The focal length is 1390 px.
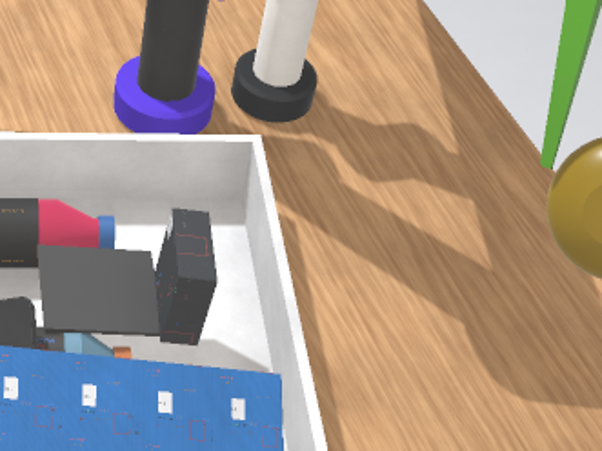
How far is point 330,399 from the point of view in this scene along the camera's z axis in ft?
3.71

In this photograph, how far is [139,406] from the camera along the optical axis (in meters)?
0.93

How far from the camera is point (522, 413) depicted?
3.797ft

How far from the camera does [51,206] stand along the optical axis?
113.8cm

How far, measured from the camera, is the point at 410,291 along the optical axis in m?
1.23
